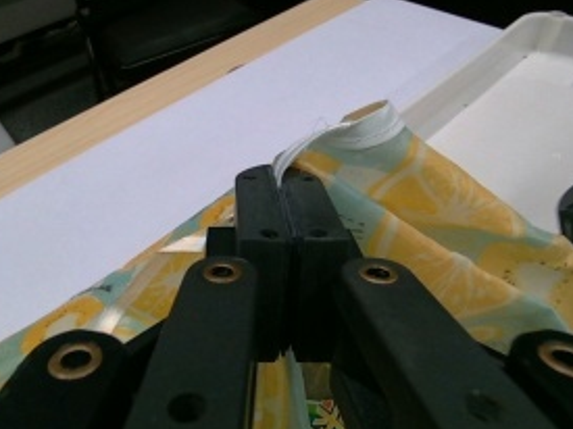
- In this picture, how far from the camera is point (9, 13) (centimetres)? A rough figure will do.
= 135
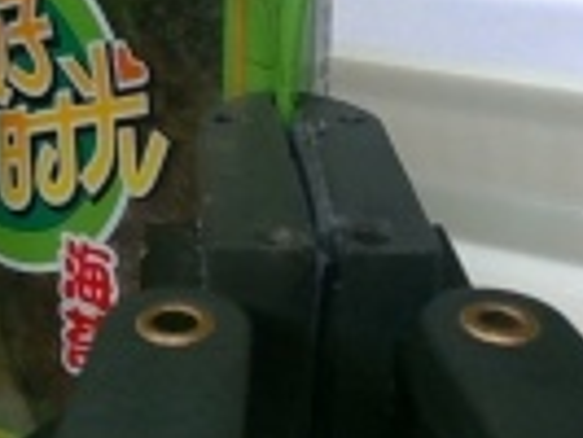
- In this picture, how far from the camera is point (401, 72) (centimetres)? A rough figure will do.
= 20
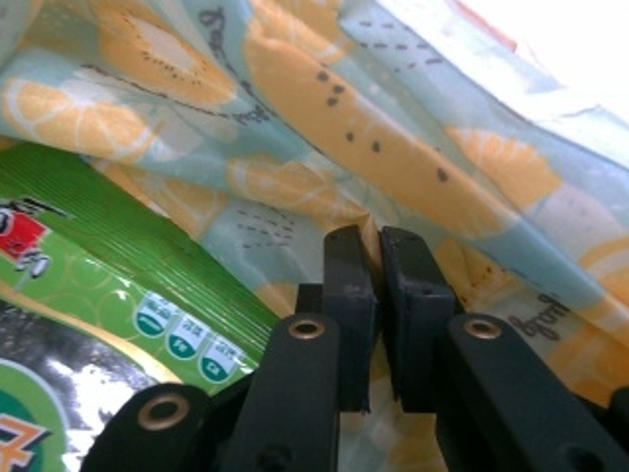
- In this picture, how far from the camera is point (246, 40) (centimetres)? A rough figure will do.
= 8
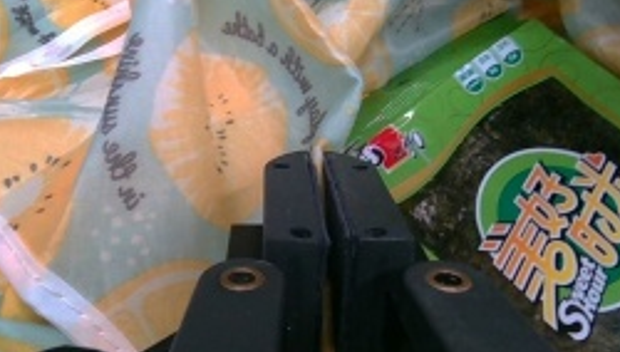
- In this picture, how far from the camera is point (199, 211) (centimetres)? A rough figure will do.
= 11
